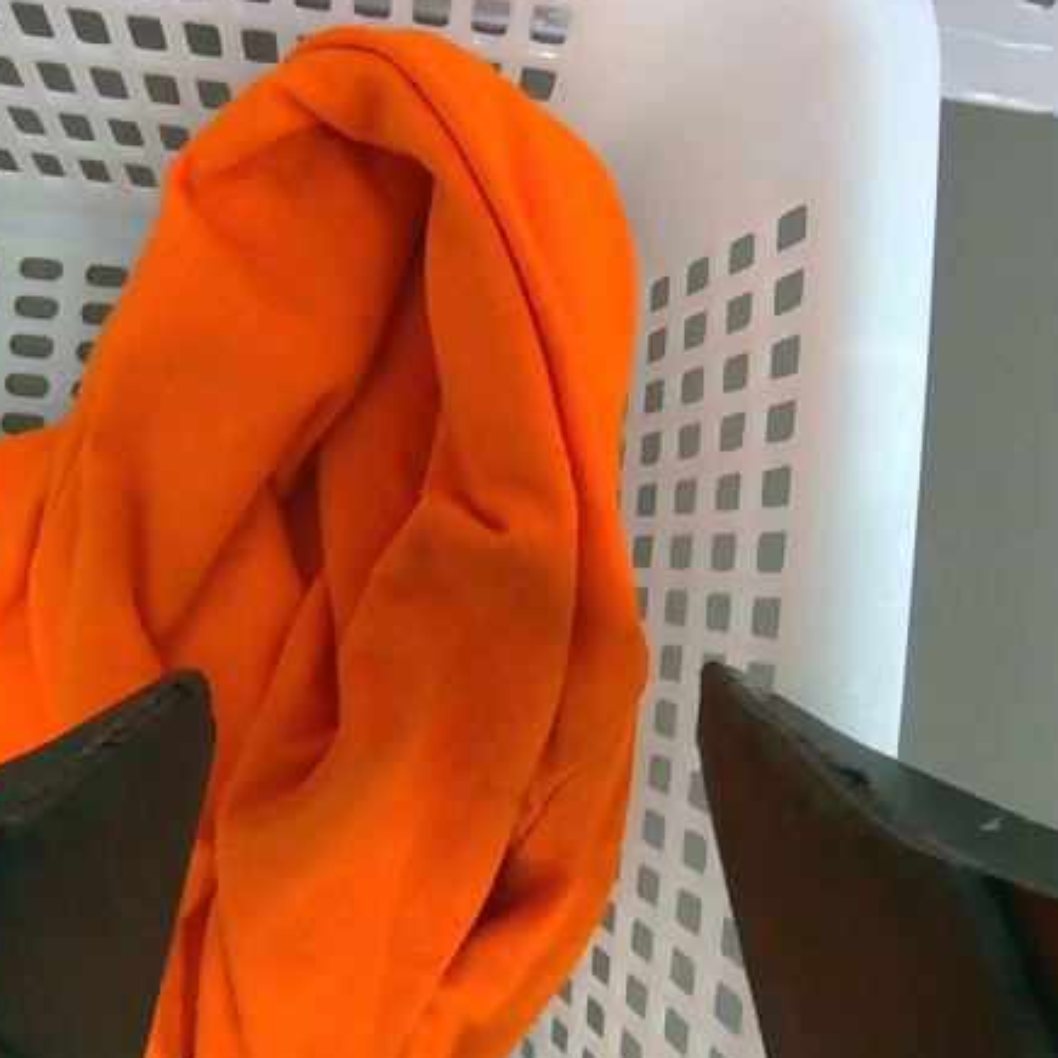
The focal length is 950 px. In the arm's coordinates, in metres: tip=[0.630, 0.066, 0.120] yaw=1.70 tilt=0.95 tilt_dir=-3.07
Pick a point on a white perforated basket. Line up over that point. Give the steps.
White perforated basket: at (797, 132)
Going straight down, the gripper lands at: (448, 689)
Offset right in the picture ~ 0.052 m
Offset up in the picture ~ 0.084 m
Picture right, in the arm's axes = (cos(yaw), sin(yaw)) = (cos(1.70), sin(1.70)) = (-0.129, 0.992)
Picture up, in the arm's axes = (-sin(yaw), cos(yaw)) = (-0.992, -0.129)
Move = offset right * picture right + offset up * picture up = 0.052 * (-0.129, 0.992) + 0.084 * (-0.992, -0.129) = (-0.090, 0.041) m
Target = tip + move = (0.630, 0.066) + (-0.090, 0.041) = (0.540, 0.107) m
Distance to move = sqrt((-0.090)**2 + 0.041**2) = 0.099 m
Lined up to begin with (within 0.02 m)? 0.099 >= 0.02, so no
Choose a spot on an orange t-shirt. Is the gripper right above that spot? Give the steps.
Orange t-shirt: at (384, 471)
Going straight down, the gripper lands at: (448, 689)
Offset right in the picture ~ -0.010 m
Offset up in the picture ~ 0.037 m
Picture right, in the arm's axes = (cos(yaw), sin(yaw)) = (cos(1.70), sin(1.70)) = (-0.129, 0.992)
Picture up, in the arm's axes = (-sin(yaw), cos(yaw)) = (-0.992, -0.129)
Move = offset right * picture right + offset up * picture up = -0.010 * (-0.129, 0.992) + 0.037 * (-0.992, -0.129) = (-0.035, -0.015) m
Target = tip + move = (0.630, 0.066) + (-0.035, -0.015) = (0.595, 0.051) m
Distance to move = sqrt((-0.035)**2 + (-0.015)**2) = 0.038 m
Lined up (within 0.02 m)? 0.038 >= 0.02, so no
